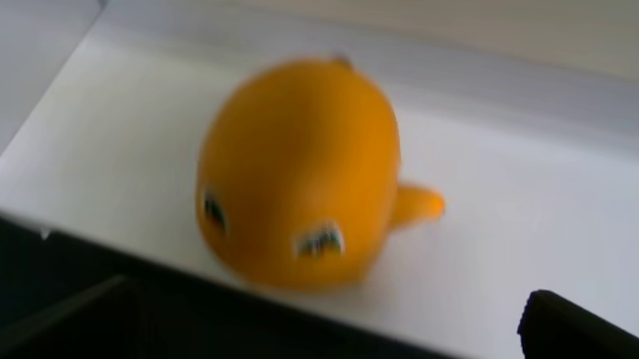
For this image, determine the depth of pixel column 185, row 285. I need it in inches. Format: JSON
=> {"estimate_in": 11.9}
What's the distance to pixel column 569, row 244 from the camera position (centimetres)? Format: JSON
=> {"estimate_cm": 22.3}
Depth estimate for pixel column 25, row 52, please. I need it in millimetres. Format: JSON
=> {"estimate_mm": 264}
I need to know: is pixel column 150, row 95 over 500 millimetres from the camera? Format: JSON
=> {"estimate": false}
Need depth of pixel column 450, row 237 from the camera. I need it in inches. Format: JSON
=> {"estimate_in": 8.9}
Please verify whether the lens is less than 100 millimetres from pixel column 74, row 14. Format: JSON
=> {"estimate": false}
